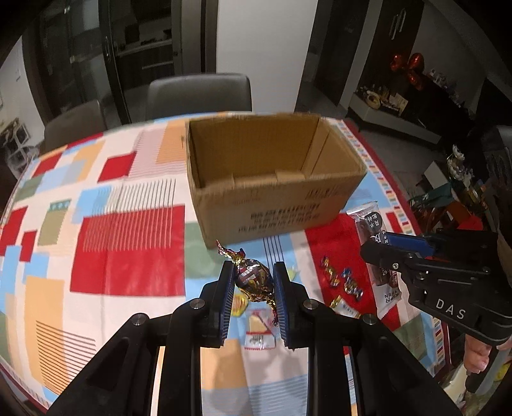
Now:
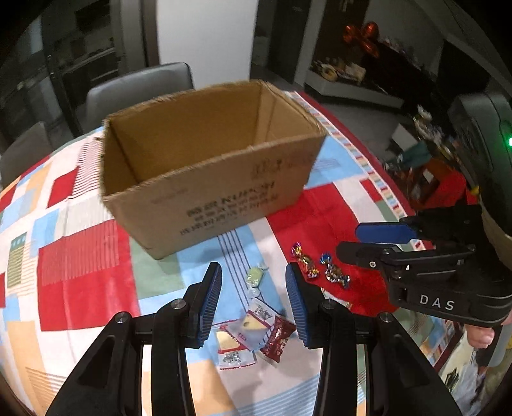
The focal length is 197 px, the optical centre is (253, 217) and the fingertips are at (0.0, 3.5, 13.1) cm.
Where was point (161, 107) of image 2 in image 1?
[235, 123]
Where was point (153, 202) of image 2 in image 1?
[233, 202]
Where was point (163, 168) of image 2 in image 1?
[226, 172]
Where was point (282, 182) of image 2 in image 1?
[325, 205]
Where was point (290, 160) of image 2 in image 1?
[336, 190]
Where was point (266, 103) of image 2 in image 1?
[319, 136]
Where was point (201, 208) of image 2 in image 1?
[262, 214]
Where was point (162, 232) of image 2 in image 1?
[226, 226]
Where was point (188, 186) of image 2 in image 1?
[261, 196]
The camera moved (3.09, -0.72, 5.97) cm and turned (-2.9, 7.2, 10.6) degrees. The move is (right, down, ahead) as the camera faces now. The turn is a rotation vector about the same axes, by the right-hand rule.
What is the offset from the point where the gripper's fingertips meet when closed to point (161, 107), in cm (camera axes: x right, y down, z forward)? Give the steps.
Match in image 1: (235, 123)
Lens distortion: too large to triangulate
Depth ≈ 20.8 cm
Right of the camera ≈ -12.0 cm
Down from the camera ≈ -14.4 cm
From the fingertips = (right, down, depth) - fingertips = (-12.0, -14.4, 20.8) - (0.0, 3.5, 13.1) = (-12.0, -17.9, 7.7) cm
Is that point where the fingertips would close? no
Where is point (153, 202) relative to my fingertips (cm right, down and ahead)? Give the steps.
Match in image 1: (233, 202)
Lens distortion: too large to triangulate
Depth ≈ 15.0 cm
Right of the camera ≈ -8.4 cm
Down from the camera ≈ -1.3 cm
From the fingertips = (right, down, depth) - fingertips = (-8.4, -1.3, 15.0) - (0.0, 3.5, 13.1) = (-8.4, -4.8, 1.9) cm
Is that point where the fingertips would close? no
